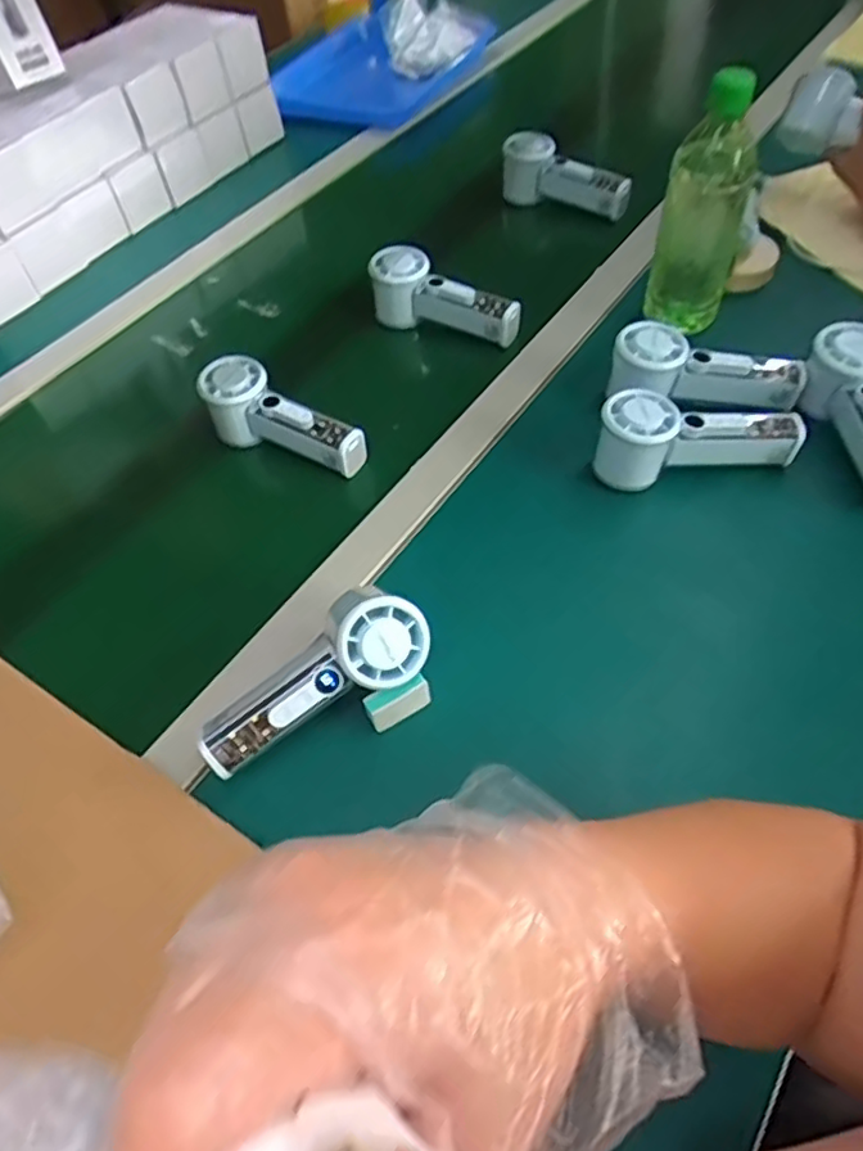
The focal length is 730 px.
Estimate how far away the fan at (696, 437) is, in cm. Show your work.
Edge pixels: (600, 411), (804, 442)
Actual size ~ 15.9 cm
Size in pixels = sqrt((804 - 600)**2 + (442 - 411)**2) = 206 px
Depth = focal length * actual size / size in pixels = 730 * 15.9 / 206 = 56.3 cm
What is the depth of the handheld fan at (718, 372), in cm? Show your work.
Edge pixels: (612, 356), (806, 376)
Actual size ~ 16.2 cm
Size in pixels = sqrt((806 - 612)**2 + (376 - 356)**2) = 195 px
Depth = focal length * actual size / size in pixels = 730 * 16.2 / 195 = 60.6 cm
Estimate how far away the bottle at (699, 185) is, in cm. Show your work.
Edge pixels: (742, 66), (675, 327)
Actual size ~ 23.1 cm
Size in pixels = sqrt((742 - 675)**2 + (327 - 66)**2) = 269 px
Depth = focal length * actual size / size in pixels = 730 * 23.1 / 269 = 62.7 cm
